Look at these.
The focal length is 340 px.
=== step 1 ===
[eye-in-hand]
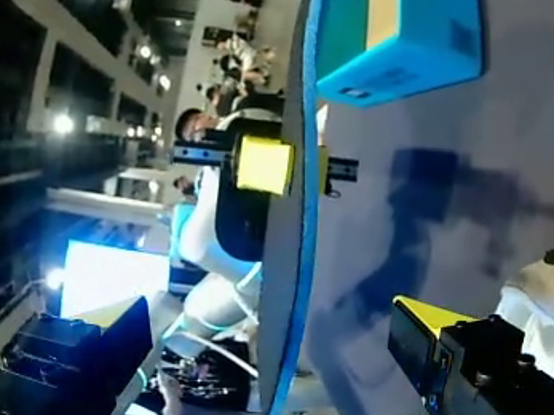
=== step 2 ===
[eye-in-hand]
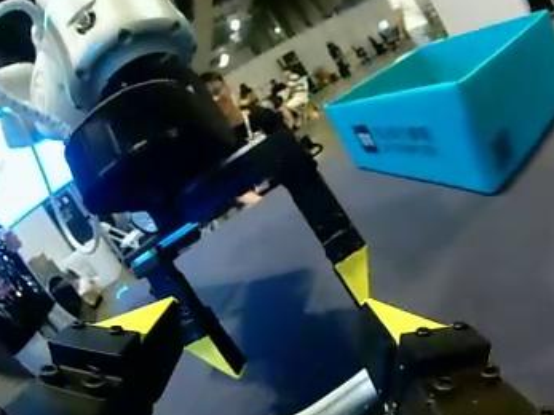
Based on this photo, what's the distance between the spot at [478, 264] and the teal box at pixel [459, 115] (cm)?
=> approximately 15.9 cm
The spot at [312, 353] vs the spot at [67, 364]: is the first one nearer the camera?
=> no
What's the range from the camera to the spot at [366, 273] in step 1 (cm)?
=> approximately 61.6 cm
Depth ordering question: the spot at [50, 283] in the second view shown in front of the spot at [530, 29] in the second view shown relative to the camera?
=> no
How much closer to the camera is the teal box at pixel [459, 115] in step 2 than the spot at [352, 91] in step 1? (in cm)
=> 26.2 cm
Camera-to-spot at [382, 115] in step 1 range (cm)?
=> approximately 61.5 cm
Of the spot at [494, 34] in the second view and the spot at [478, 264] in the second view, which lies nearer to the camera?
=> the spot at [478, 264] in the second view
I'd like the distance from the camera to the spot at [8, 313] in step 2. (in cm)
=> approximately 104.2 cm
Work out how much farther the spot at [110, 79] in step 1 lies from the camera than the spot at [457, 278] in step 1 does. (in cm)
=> approximately 665.8 cm
